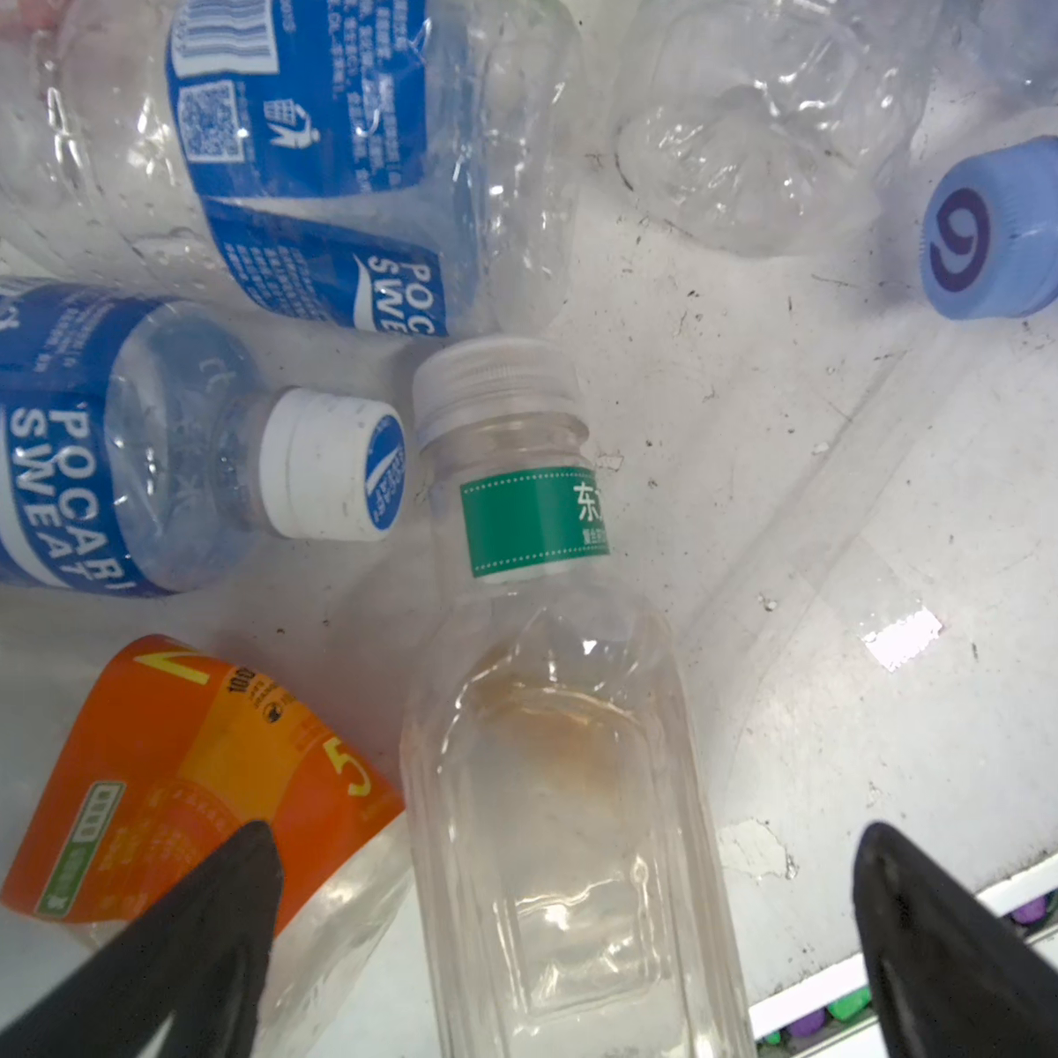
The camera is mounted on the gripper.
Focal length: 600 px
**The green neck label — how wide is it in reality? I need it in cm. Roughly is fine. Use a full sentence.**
To grasp the green neck label, the gripper must open about 2 cm.

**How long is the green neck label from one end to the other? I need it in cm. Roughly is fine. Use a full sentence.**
From one end to the other, the green neck label is roughly 3 cm.

